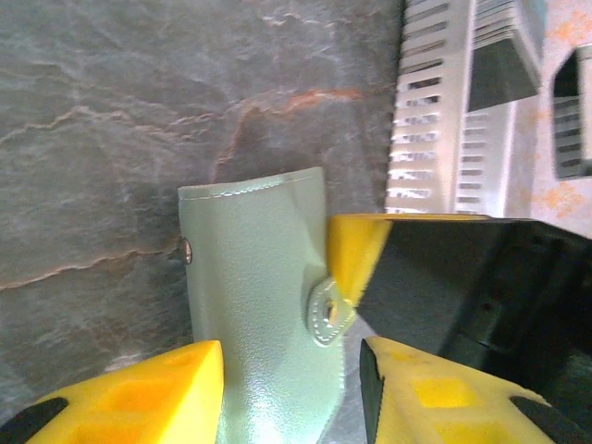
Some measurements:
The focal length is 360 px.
Which is the more distant of the point at <220, 376> and the point at <228, 128>? -> point at <228, 128>
What depth does the camera see the point at <144, 289> at (millimeters)? -> 101
Give me the depth of the point at <194, 365>. (Unit: millimeters) -> 76
